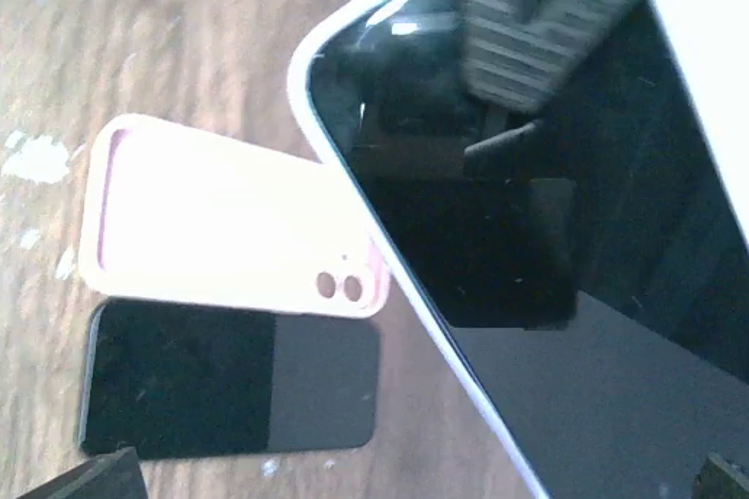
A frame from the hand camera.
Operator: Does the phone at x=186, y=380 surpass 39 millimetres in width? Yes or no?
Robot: Yes.
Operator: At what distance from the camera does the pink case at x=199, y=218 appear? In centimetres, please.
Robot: Approx. 26.3 centimetres.
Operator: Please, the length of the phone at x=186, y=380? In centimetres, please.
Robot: Approx. 14.3 centimetres.
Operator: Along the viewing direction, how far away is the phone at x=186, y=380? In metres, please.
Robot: Approx. 0.255 metres.
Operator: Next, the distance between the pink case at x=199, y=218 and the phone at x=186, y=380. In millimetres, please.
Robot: Approx. 75 millimetres.
